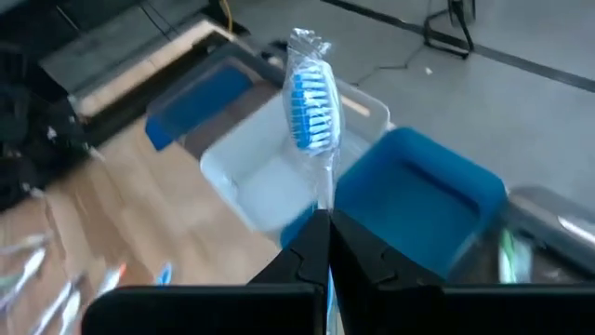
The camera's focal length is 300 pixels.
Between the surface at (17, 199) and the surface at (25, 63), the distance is 29.7cm.
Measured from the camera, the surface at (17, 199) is 49.6cm away.
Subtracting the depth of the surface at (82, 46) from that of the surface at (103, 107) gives -222.9cm.
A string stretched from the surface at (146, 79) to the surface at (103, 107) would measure 9.7cm.
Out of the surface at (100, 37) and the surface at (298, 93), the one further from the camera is the surface at (100, 37).
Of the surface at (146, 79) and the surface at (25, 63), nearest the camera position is the surface at (25, 63).
